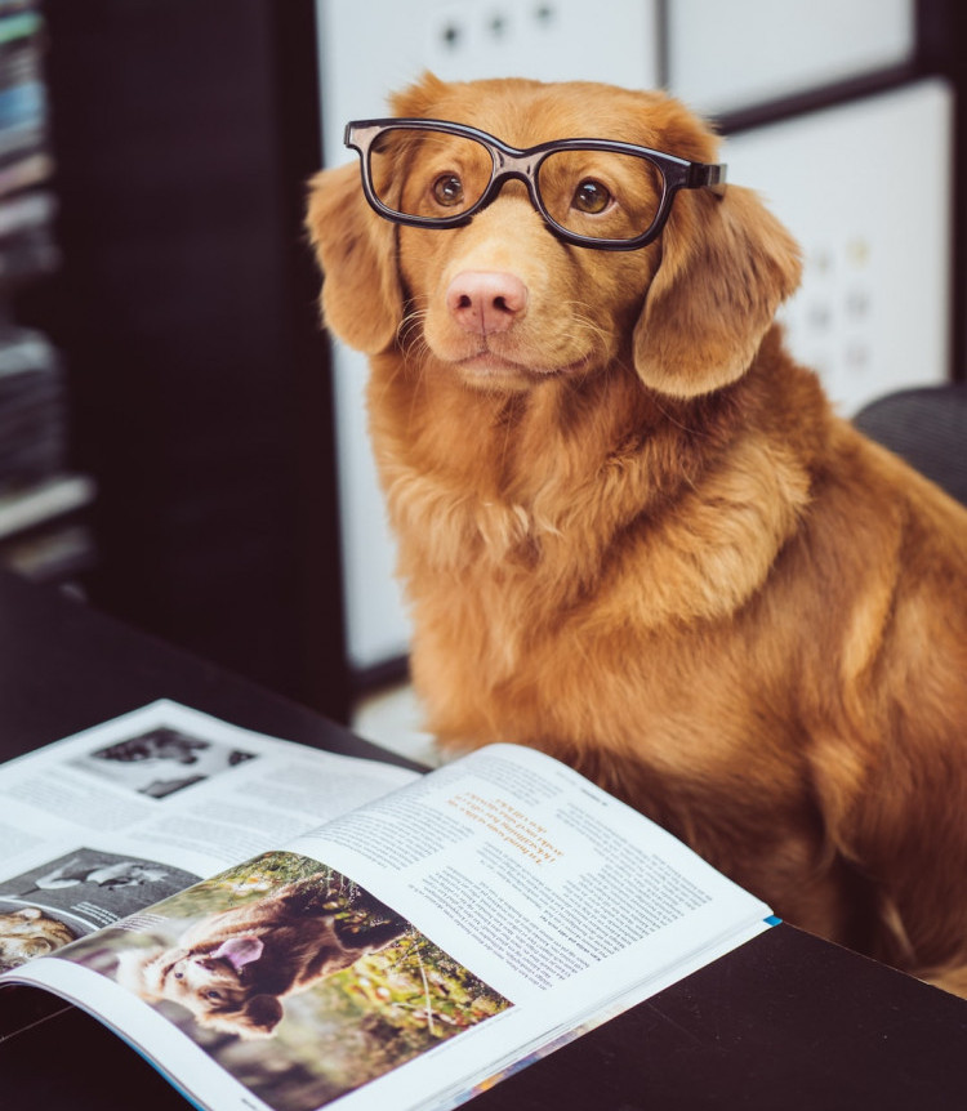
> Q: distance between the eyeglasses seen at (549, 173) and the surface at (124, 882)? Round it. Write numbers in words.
Twelve inches.
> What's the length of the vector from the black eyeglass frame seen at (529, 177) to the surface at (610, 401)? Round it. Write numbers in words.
Four inches.
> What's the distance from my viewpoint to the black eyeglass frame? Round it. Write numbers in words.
Thirty-two inches.
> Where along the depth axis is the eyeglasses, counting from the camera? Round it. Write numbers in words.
Thirty-two inches.
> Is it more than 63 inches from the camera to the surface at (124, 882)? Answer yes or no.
No.
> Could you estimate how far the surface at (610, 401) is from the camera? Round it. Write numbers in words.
Thirty-four inches.
